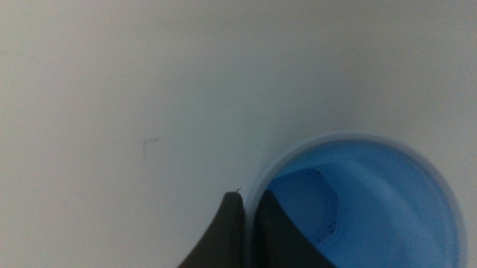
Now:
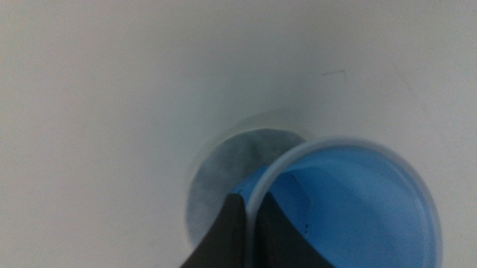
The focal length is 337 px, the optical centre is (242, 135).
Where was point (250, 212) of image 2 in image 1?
on the gripper
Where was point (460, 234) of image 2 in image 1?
out of view
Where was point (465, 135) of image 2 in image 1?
out of view
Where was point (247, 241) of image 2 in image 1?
on the gripper
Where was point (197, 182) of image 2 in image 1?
out of view
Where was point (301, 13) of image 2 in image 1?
out of view
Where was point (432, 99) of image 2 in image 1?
out of view
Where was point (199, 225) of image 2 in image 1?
out of view
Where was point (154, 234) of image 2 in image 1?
out of view
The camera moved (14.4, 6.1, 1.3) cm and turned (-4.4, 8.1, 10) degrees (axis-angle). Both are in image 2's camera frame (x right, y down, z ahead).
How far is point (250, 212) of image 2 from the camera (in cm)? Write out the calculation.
In image 1: it moves with the camera, so can't triangulate
Estimated depth ≈ 10.8 cm
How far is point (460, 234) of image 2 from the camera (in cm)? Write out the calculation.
In image 1: out of view, so can't triangulate
Estimated depth ≈ 21.8 cm
